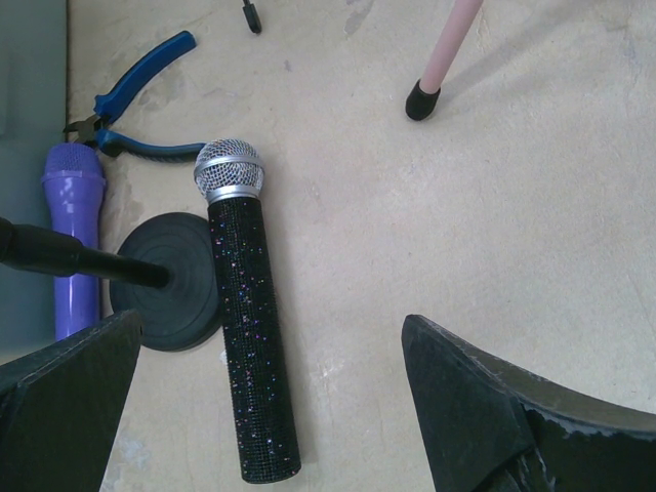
After a left-right flip of the image, is the purple plastic microphone at [74, 183] to the left or right of the cylindrical glitter-black microphone at [228, 171]? Answer: Right
If the arm must grab whichever item is horizontally nearer the right edge of the image, which does it take, the cylindrical glitter-black microphone at [228, 171] or the purple plastic microphone at [74, 183]? Answer: The cylindrical glitter-black microphone
If something struck the round-base mic stand at [158, 271] on its left as seen in the photo, would the round-base mic stand at [158, 271] move toward the middle or the edge of the frame? Answer: The middle
